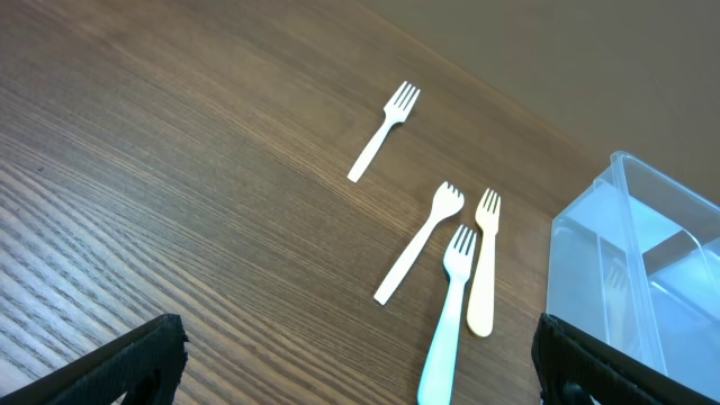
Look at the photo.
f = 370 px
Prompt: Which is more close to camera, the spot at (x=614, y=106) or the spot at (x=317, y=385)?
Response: The spot at (x=317, y=385).

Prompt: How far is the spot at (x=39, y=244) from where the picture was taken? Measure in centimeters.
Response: 19 cm.

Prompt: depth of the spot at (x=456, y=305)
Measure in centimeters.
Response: 27 cm.

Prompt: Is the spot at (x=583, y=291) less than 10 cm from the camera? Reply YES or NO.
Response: NO.

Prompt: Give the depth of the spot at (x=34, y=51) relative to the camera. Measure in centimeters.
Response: 26 cm.

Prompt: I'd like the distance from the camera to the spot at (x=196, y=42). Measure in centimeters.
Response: 34 cm.

